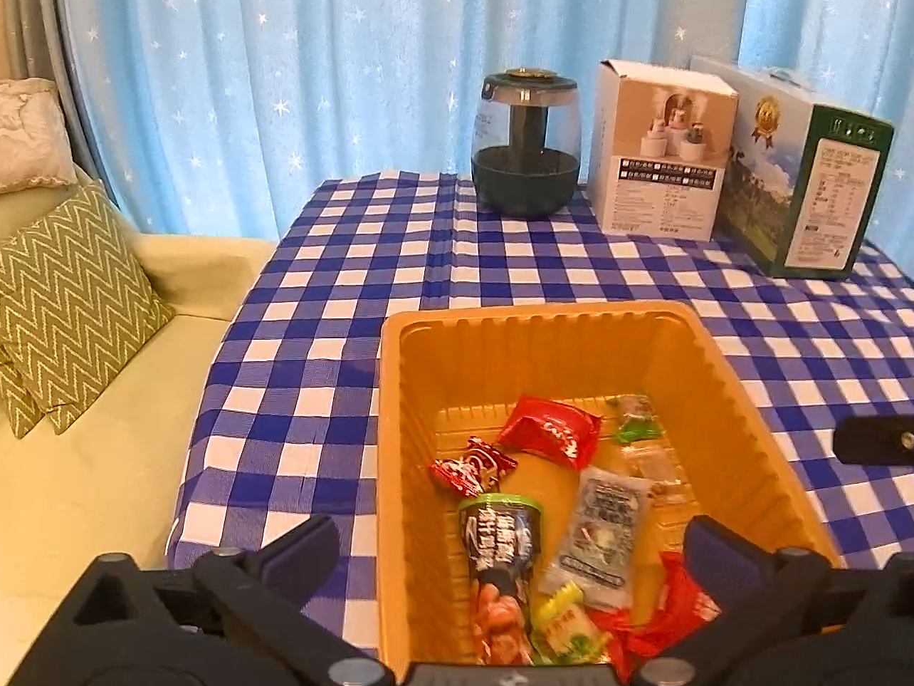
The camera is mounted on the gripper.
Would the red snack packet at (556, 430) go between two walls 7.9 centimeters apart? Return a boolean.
True
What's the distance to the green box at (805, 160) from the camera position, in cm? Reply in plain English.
The camera sees the green box at (805, 160) at a depth of 44.1 centimeters.
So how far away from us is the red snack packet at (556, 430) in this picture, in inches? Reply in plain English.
Looking through the camera, the red snack packet at (556, 430) is about 12.9 inches away.
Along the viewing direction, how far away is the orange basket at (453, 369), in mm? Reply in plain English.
The distance between the lens and the orange basket at (453, 369) is 356 millimeters.
